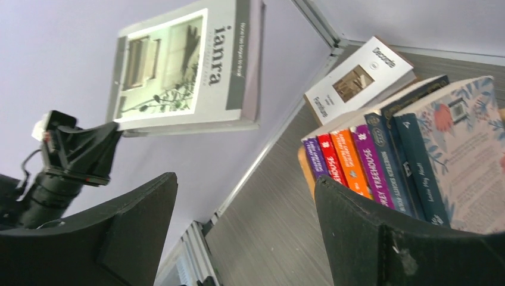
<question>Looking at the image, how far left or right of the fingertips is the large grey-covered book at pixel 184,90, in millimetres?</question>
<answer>Left: 67 millimetres.</answer>
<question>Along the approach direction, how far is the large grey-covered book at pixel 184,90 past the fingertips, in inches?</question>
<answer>About 5.7 inches.</answer>
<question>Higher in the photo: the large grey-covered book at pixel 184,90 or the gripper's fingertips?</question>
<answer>The large grey-covered book at pixel 184,90.</answer>
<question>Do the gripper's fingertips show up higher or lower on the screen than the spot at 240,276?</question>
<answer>Higher.</answer>
